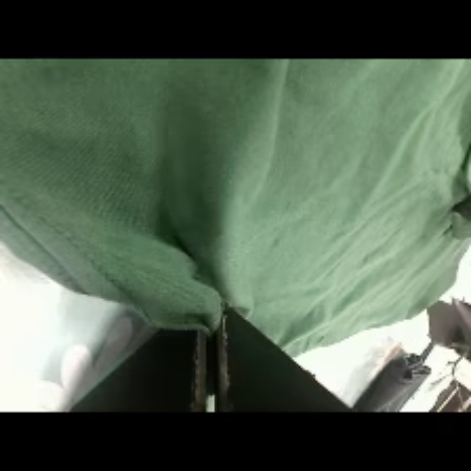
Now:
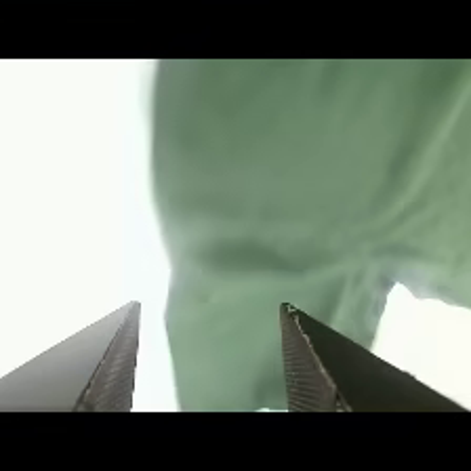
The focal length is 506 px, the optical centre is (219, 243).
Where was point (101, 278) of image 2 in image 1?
out of view
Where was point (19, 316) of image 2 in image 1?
out of view
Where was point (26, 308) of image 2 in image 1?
out of view
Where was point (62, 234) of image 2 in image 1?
out of view
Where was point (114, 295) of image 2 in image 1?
out of view
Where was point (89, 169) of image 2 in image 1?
out of view
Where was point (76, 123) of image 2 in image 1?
out of view
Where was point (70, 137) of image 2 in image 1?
out of view
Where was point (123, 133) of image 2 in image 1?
out of view
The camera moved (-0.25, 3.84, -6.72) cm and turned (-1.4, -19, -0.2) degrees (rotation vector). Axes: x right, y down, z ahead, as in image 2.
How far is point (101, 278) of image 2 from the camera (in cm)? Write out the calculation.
In image 1: out of view, so can't triangulate
Depth ≈ 23.9 cm
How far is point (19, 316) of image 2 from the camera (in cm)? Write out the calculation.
In image 1: out of view, so can't triangulate
Depth ≈ 22.9 cm
